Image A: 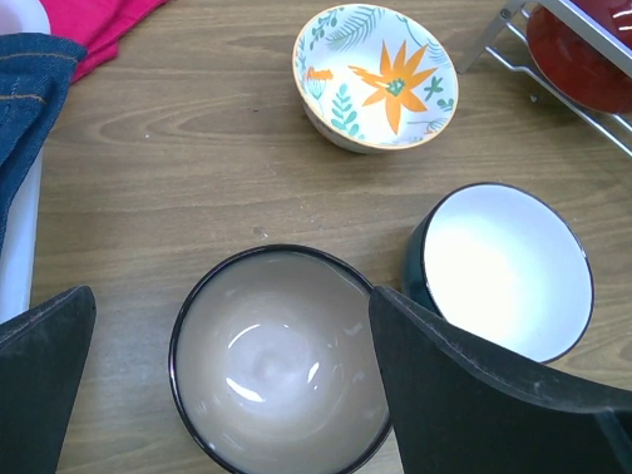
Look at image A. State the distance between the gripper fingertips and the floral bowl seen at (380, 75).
29.5 centimetres.
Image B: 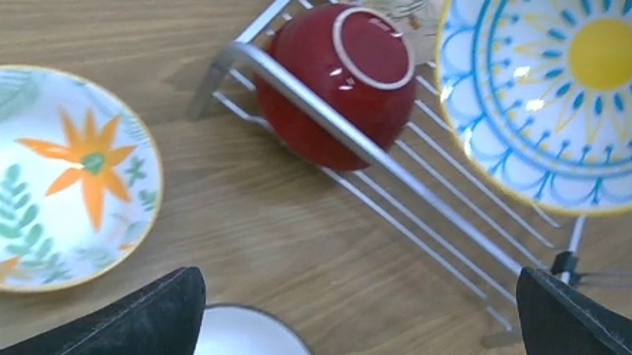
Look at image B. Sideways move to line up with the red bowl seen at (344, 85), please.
Left by 1.7 centimetres.
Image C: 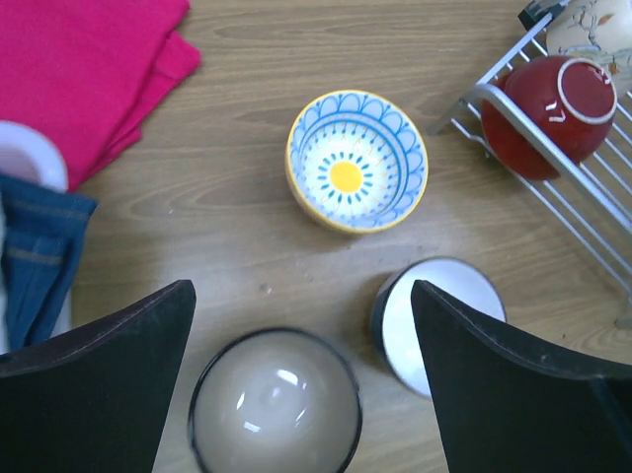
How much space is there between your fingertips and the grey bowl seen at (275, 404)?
22.2 centimetres.
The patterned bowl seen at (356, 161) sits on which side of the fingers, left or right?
Right.
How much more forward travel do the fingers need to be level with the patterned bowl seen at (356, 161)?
21.0 centimetres.
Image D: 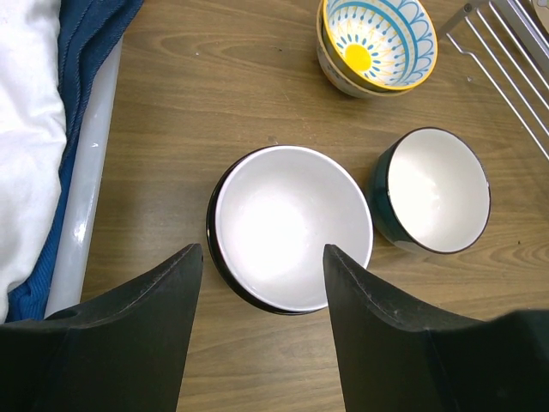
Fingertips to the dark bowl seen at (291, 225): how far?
14.1 centimetres.
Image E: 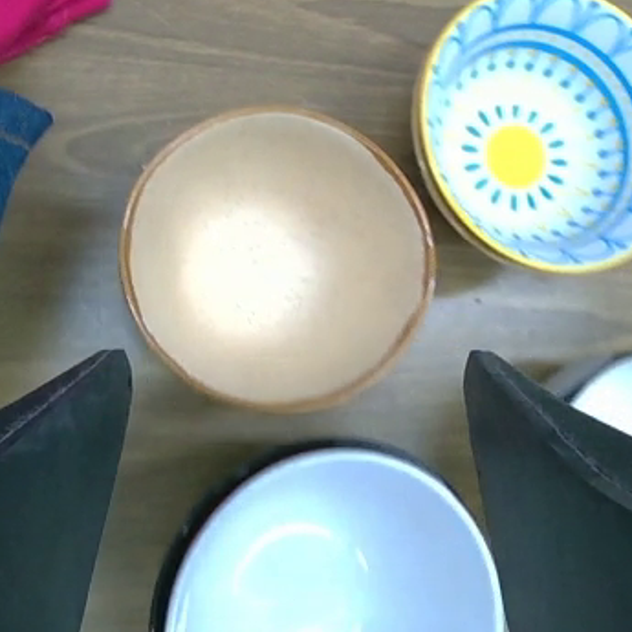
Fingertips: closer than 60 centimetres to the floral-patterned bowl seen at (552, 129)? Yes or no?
Yes.
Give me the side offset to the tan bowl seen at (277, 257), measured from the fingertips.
Left by 1.5 centimetres.
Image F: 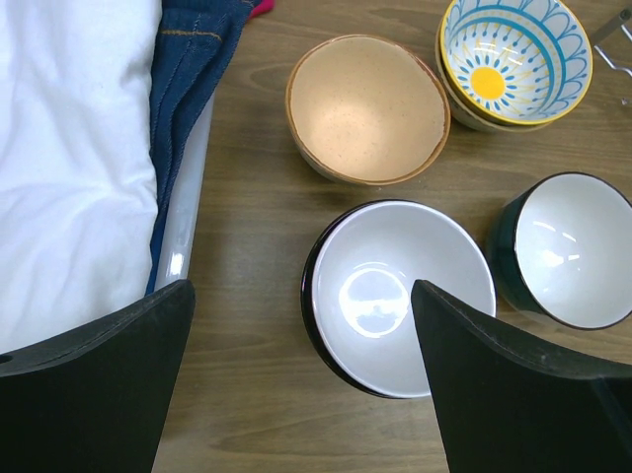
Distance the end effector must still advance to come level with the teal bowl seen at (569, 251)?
11.2 centimetres.
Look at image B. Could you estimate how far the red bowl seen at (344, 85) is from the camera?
34.0 centimetres.
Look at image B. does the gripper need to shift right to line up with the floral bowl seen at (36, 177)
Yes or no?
No.
